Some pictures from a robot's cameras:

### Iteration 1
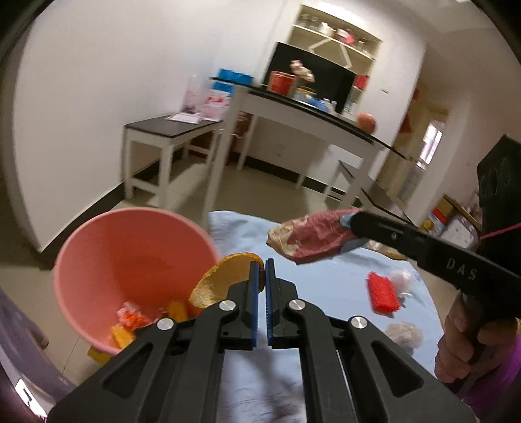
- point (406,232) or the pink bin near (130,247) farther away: The pink bin near (130,247).

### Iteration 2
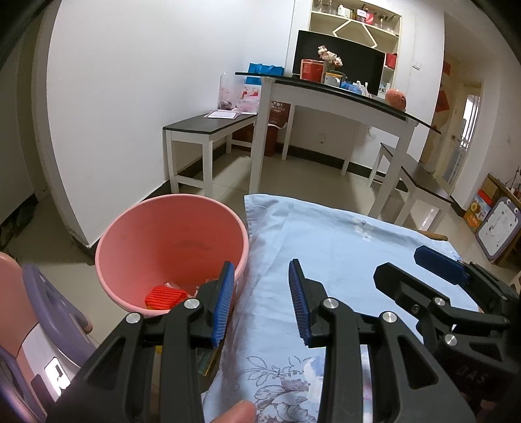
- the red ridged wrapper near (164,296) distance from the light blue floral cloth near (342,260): 13.0 in.
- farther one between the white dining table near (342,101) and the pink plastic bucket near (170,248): The white dining table.
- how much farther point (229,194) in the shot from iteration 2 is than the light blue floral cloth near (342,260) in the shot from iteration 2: 39.7 in.
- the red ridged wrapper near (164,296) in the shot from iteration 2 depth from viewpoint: 13.1 in.
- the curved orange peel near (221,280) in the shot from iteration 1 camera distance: 5.3 in.
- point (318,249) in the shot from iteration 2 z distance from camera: 12.6 in.
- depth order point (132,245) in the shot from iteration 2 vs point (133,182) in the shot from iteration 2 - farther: Point (133,182) in the shot from iteration 2.
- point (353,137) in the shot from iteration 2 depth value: 67.2 in.
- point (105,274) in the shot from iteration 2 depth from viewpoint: 7.8 in.
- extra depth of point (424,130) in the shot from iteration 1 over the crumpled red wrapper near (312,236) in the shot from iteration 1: 88.7 in.
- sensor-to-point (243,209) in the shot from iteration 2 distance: 47.8 in.
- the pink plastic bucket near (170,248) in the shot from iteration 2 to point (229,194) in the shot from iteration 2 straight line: 37.9 in.
